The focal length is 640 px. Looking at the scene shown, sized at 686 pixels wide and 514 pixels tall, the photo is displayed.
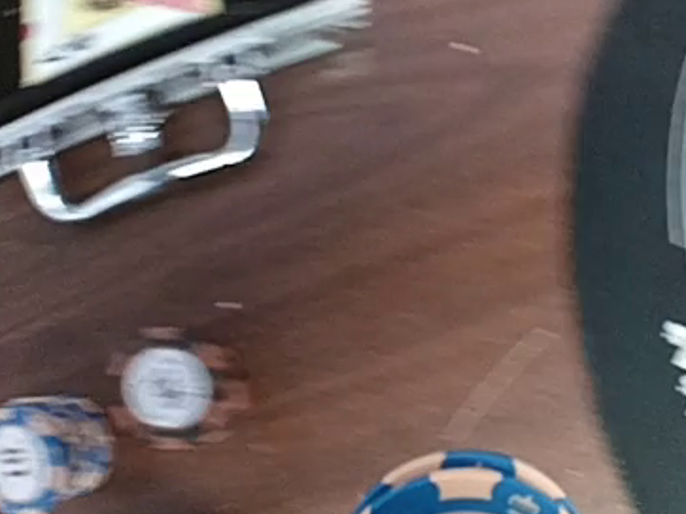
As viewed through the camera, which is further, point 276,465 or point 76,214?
point 76,214

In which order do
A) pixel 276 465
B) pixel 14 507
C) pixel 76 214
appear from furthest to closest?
1. pixel 76 214
2. pixel 276 465
3. pixel 14 507

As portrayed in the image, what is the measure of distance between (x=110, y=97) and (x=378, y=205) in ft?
0.383

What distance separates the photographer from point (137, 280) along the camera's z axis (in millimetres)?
256

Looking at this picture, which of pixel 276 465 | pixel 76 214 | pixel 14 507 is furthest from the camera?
pixel 76 214

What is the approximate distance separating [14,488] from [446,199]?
19.5cm

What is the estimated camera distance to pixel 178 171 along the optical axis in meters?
0.253

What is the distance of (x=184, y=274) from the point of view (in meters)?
0.253

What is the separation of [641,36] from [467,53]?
79 mm

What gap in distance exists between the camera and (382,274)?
0.794ft

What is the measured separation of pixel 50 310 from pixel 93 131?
79mm

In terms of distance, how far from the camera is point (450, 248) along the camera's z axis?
24.0cm

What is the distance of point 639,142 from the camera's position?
0.774 ft

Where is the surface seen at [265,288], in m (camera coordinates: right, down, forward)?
(-0.030, 0.012, 0.248)

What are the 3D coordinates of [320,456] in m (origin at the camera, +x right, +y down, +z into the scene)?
(-0.010, 0.074, 0.231)

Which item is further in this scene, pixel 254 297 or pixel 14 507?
pixel 254 297

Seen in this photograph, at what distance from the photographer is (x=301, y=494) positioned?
0.229 meters

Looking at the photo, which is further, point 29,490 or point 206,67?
point 206,67

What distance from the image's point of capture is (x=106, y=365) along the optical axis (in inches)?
9.86

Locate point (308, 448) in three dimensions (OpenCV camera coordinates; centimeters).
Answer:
(-1.4, 7.1, 23.2)

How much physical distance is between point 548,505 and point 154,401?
5.91 inches

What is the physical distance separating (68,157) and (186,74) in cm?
7.5

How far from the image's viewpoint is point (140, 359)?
206 mm
